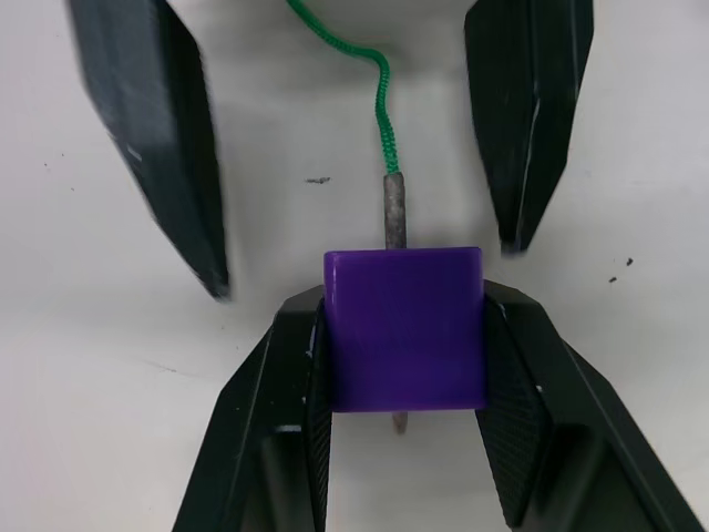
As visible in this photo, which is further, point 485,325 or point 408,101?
point 408,101

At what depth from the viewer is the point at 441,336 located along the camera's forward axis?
76 millimetres

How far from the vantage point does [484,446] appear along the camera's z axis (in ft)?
0.26

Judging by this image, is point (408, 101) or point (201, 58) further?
point (408, 101)

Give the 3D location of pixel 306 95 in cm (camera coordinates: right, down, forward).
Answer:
(-1.2, -4.1, 10.8)

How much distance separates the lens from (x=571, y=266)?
103 mm

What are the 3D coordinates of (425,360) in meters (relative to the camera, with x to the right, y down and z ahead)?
(0.012, 0.017, 0.076)

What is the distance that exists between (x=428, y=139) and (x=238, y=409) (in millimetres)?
76

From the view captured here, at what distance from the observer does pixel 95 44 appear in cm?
6.4

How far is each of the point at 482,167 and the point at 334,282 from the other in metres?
0.05

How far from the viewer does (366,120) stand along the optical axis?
107 millimetres

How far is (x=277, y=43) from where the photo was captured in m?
0.11

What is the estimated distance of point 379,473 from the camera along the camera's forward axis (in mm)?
79

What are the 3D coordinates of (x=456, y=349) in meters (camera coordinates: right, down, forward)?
(0.018, 0.015, 0.076)

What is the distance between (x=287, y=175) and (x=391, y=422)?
6.1cm

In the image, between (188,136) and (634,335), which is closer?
(188,136)

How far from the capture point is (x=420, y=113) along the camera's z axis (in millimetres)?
108

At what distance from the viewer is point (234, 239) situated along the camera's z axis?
0.339 feet

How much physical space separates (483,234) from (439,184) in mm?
16

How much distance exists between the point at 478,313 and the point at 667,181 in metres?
0.07
